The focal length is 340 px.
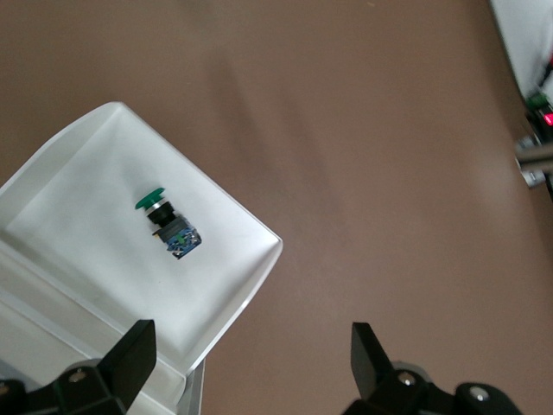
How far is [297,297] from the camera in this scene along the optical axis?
0.499m

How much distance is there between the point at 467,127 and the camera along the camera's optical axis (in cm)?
53.8

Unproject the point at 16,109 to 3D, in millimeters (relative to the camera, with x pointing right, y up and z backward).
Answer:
(-346, 132, -438)

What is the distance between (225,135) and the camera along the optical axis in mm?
479

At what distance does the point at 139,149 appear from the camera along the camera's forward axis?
1.309 ft

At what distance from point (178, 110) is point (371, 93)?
289mm

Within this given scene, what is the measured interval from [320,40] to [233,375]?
51.4 centimetres

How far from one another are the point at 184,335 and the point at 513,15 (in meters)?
0.698

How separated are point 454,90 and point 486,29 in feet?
0.385

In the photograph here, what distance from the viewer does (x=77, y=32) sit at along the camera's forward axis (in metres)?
0.449

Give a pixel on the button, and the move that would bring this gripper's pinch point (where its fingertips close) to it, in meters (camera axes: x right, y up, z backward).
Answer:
[166, 223], offset (-0.115, 0.043, -0.211)

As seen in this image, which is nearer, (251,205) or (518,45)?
(251,205)

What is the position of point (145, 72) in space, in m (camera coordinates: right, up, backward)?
(-0.185, 0.190, -0.462)

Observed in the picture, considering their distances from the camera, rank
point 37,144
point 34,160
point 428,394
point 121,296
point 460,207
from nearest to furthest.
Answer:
point 428,394 < point 34,160 < point 121,296 < point 37,144 < point 460,207

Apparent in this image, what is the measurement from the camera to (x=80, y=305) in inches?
13.16

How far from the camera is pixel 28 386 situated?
22.2 centimetres

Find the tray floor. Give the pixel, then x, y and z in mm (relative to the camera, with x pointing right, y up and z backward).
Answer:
(86, 199), at (-226, 11, -391)

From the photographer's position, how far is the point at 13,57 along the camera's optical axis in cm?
43.7

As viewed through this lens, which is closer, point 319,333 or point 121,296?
point 121,296
